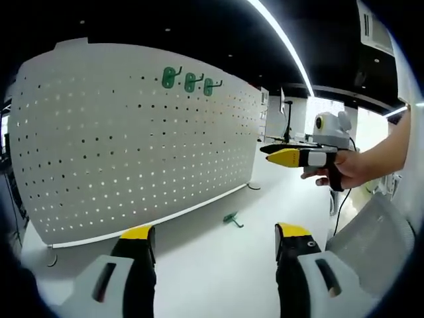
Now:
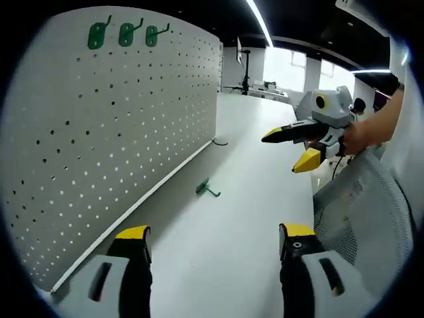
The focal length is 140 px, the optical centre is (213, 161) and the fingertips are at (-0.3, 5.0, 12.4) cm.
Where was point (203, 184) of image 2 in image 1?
[231, 216]
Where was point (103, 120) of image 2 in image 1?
[155, 144]
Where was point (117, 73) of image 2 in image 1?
[181, 112]
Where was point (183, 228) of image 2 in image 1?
[204, 244]
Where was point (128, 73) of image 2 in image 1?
[189, 114]
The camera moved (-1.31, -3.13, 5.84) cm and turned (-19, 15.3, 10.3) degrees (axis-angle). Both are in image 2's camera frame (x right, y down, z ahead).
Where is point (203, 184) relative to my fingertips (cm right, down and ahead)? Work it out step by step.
In image 1: (231, 216)
Lens distortion: too large to triangulate
Depth by eye ≈ 30.2 cm
Right of the camera = (x - centre x) * depth / focal length = (203 - 213) * 30.2 / 140 = -2.2 cm
Down from the camera = (y - centre y) * depth / focal length = (184 - 161) * 30.2 / 140 = 5.0 cm
From the fingertips = (right, down, depth) - fingertips = (-2.2, 5.0, 30.2) - (-0.3, 5.0, 12.4) = (-1.9, 0.0, 17.8) cm
Between the fingers? no
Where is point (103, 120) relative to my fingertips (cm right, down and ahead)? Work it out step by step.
In image 1: (155, 144)
Lens distortion: too large to triangulate
Depth by eye ≈ 14.8 cm
Right of the camera ≈ -15.7 cm
Down from the camera ≈ -5.9 cm
From the fingertips = (right, down, depth) - fingertips = (-15.7, -5.9, 14.8) - (-0.3, 5.0, 12.4) = (-15.4, -10.9, 2.4) cm
Between the fingers? no
